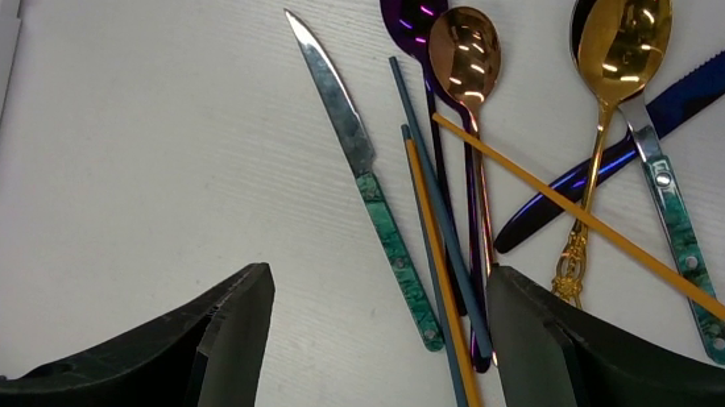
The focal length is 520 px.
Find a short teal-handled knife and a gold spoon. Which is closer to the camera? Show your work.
Short teal-handled knife: pixel (342, 109), depth ≈ 32.3 cm
Gold spoon: pixel (625, 37), depth ≈ 26.0 cm
Compare the depths: 26.0 < 32.3
Closer to the camera: gold spoon
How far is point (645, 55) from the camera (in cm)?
26.2
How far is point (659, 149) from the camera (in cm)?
27.1
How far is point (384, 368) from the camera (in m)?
0.325
